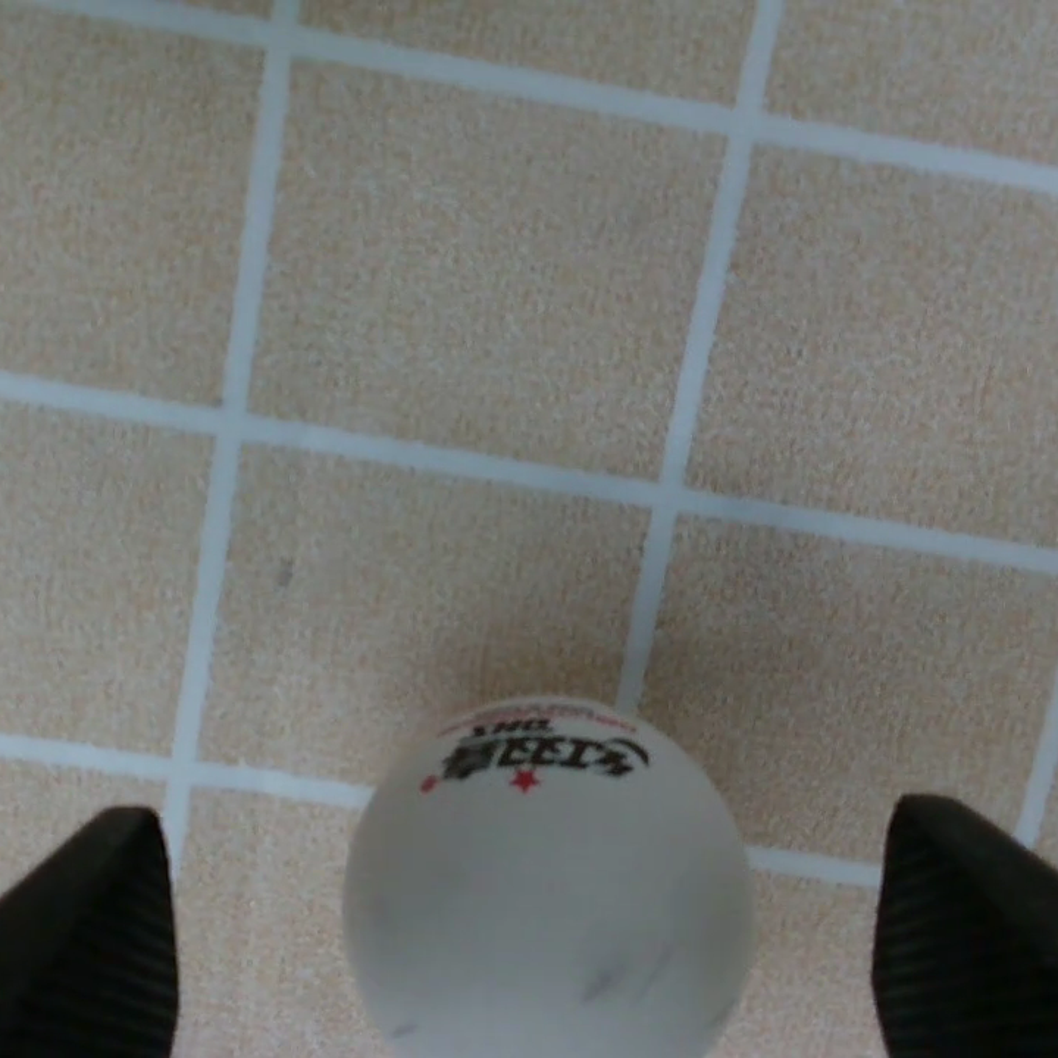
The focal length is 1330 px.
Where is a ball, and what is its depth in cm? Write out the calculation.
Pixel: (548, 883)
Edge pixels: (346, 877), (750, 877)
Apparent size = 750 − 346 = 404 px
True size ≈ 3.8 cm
Distance from the camera = focal length × true size ÷ apparent size = 1330 × 3.8 ÷ 404 = 12.5 cm
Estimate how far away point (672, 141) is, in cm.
13.9
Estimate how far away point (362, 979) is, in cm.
12.4
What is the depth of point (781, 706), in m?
0.151
